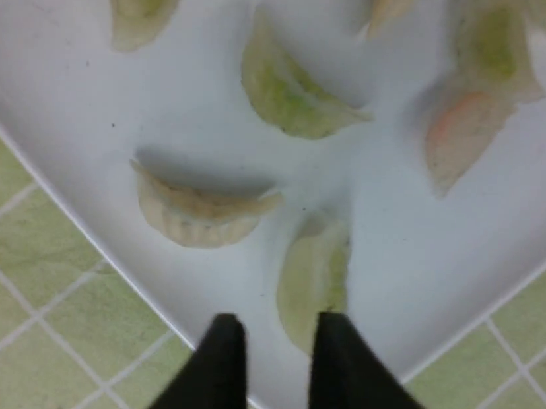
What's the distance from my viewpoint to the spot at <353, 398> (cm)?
In this image, the depth of the spot at <353, 398> is roughly 8.4 cm.
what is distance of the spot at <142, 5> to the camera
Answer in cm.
Measured from the camera, the spot at <142, 5> is 21.5 cm away.
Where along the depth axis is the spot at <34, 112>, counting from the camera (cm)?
Looking through the camera, the spot at <34, 112> is about 21.6 cm away.
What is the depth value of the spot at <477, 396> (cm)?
The spot at <477, 396> is at a depth of 27.2 cm.
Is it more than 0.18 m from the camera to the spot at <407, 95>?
Yes
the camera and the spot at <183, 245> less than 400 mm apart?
Yes
